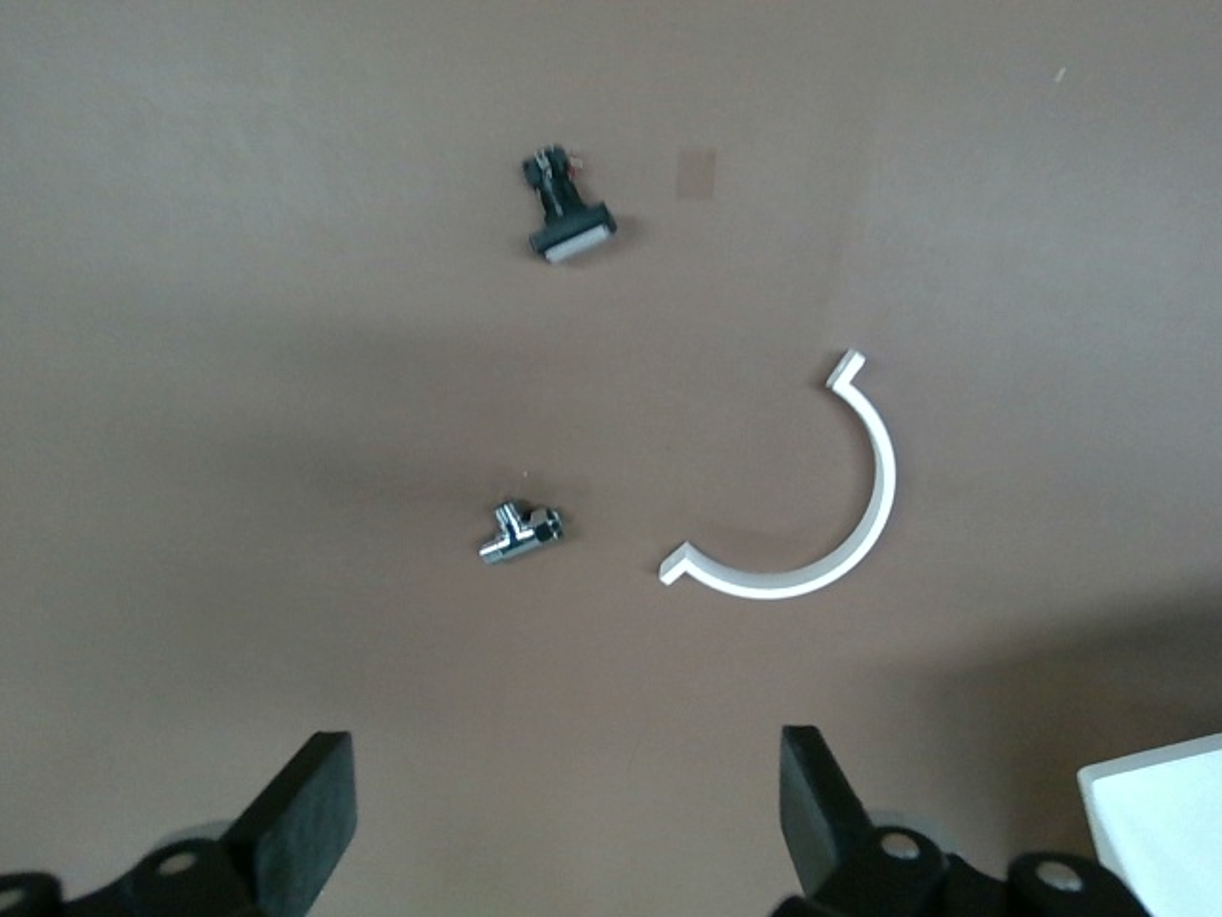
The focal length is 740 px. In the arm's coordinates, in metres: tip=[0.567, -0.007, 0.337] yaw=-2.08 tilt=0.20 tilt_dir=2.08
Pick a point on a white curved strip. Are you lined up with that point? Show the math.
White curved strip: pixel (690, 562)
Where the gripper would land: (654, 430)
Offset right in the image ≈ 0.025 m
Offset up in the image ≈ -0.084 m
Image right, in the arm's axes = (cos(yaw), sin(yaw)) = (cos(-2.08), sin(-2.08)) = (-0.487, -0.873)
Image up, in the arm's axes = (-sin(yaw), cos(yaw)) = (0.873, -0.487)
Move = offset right × image right + offset up × image up = 0.025 × (-0.487, -0.873) + (-0.084) × (0.873, -0.487) = (-0.086, 0.019) m
New position = tip + move = (0.567, -0.007) + (-0.086, 0.019) = (0.481, 0.012) m
Distance to move = √((-0.086)² + 0.019²) = 0.088 m
Lined up (within 0.02 m)? 0.088 ≥ 0.02, so no
